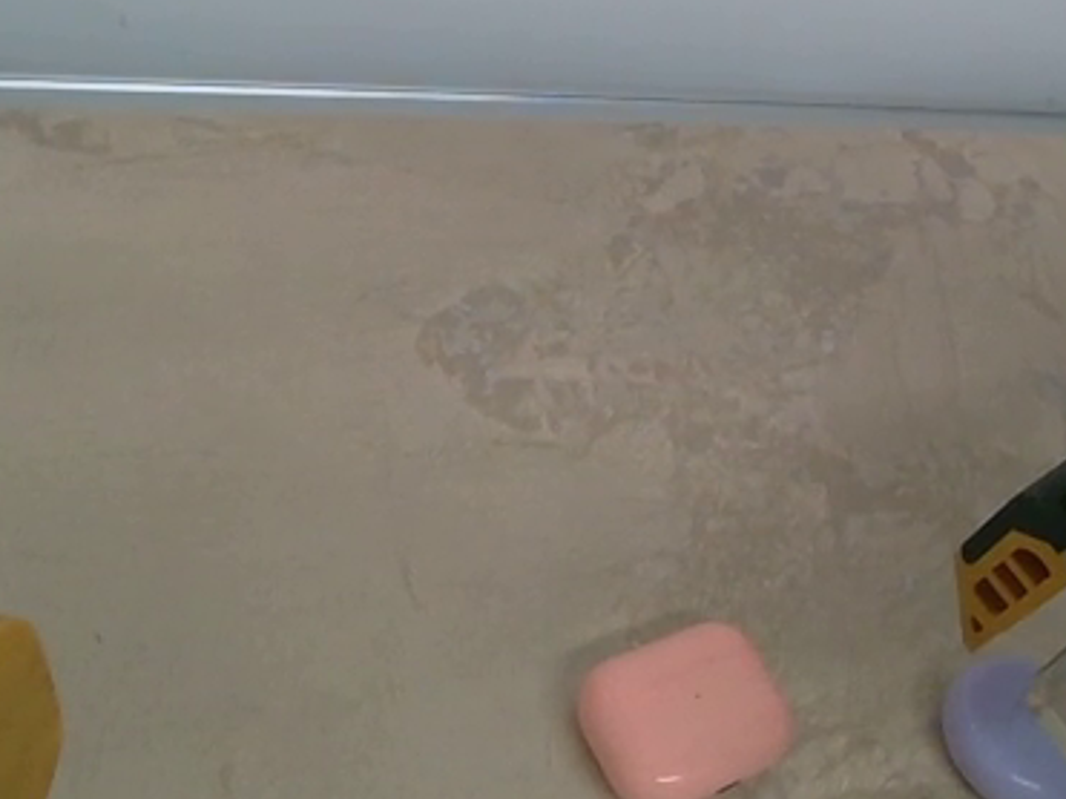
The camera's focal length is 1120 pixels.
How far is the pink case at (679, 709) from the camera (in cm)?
29.4
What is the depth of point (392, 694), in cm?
31.7
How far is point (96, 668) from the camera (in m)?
0.301
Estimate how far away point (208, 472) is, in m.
0.356
